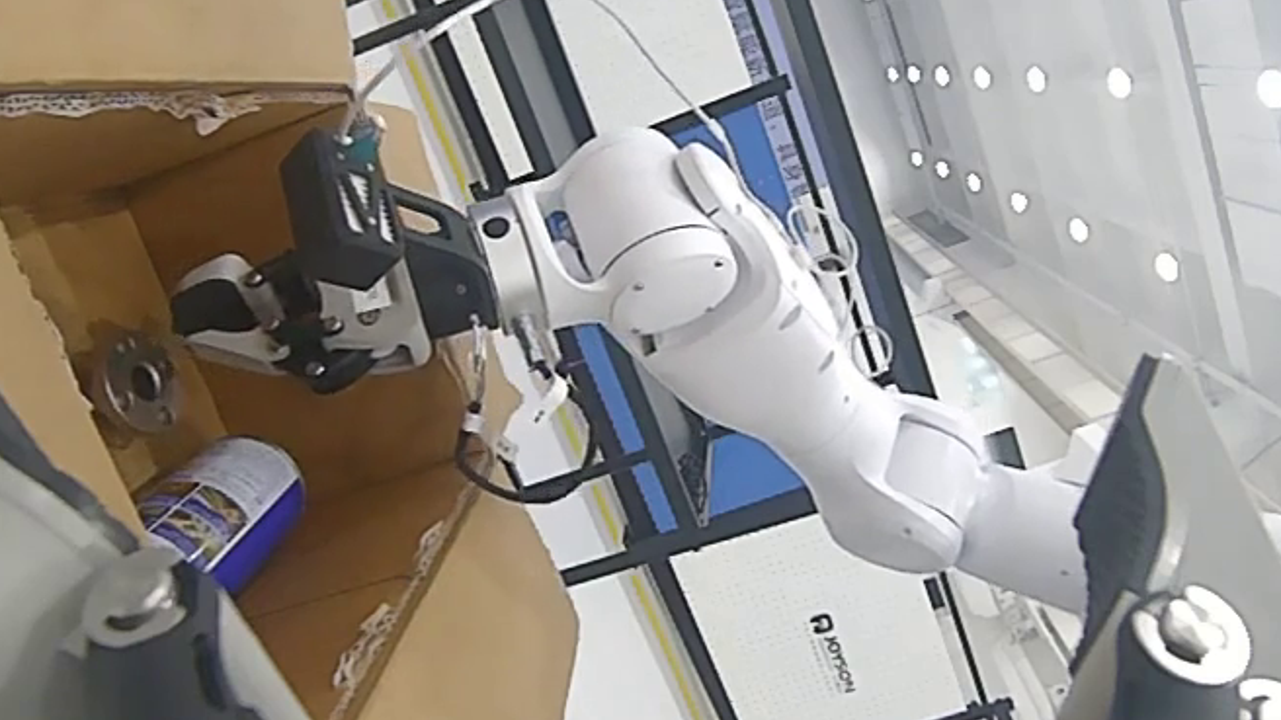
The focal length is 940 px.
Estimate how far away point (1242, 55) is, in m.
4.98
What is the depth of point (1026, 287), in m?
6.65
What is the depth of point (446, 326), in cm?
48.7
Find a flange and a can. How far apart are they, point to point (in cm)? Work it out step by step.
Flange: pixel (139, 385), depth ≈ 48.9 cm
Can: pixel (221, 496), depth ≈ 44.7 cm
Difference in the image plane ≈ 8.2 cm
Depth difference = 48.9 − 44.7 = 4.2 cm
Straight-line distance = √(difference in the image plane² + depth difference²) = √(8.2² + 4.2²) = 9.2 cm
